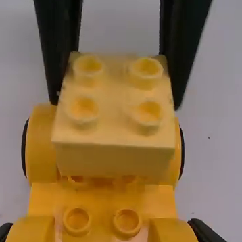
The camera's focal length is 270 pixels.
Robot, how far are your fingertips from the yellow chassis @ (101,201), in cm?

1.4

